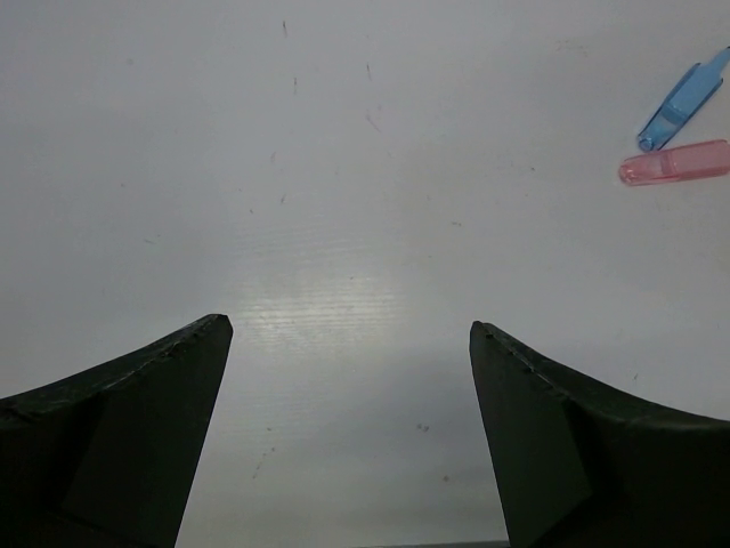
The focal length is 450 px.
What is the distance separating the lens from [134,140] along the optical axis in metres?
0.39

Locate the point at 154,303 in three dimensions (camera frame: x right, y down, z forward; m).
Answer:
(-0.172, 0.020, 0.364)

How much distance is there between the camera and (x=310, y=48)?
0.39 metres

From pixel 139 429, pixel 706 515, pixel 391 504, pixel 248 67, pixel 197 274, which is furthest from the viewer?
pixel 248 67

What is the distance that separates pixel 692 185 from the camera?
0.35 m

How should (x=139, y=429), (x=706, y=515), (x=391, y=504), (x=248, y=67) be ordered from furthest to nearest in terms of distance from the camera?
(x=248, y=67)
(x=391, y=504)
(x=139, y=429)
(x=706, y=515)

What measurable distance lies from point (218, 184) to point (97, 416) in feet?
1.06

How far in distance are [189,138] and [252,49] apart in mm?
97

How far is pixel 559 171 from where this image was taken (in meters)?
0.36

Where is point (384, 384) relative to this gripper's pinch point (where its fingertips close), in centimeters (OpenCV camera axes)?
(2.1, 6.5, 19.5)

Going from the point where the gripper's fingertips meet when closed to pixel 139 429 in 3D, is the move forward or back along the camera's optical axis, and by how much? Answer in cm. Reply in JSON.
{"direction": "back", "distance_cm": 5.6}

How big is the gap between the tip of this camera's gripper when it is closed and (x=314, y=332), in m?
0.21

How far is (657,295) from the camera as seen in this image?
0.34 meters

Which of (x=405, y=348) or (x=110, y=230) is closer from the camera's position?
(x=405, y=348)

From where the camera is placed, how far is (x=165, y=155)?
38.1 cm

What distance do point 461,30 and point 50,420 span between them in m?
0.41

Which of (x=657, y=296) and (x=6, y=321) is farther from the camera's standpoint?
(x=6, y=321)

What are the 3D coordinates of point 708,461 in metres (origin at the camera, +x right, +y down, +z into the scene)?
(0.037, 0.020, 0.048)

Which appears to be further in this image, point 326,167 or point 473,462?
point 326,167

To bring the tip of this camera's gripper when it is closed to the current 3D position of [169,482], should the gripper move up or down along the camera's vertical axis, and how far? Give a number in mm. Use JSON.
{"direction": "down", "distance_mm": 33}

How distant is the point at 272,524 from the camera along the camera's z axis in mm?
335

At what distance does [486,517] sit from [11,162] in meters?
0.49

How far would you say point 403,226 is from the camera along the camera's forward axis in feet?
1.19

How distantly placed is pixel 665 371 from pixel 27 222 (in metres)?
0.53

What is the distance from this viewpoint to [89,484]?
7.7 centimetres

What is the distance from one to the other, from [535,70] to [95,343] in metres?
0.43

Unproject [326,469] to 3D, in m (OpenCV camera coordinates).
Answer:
(-0.029, 0.145, 0.339)
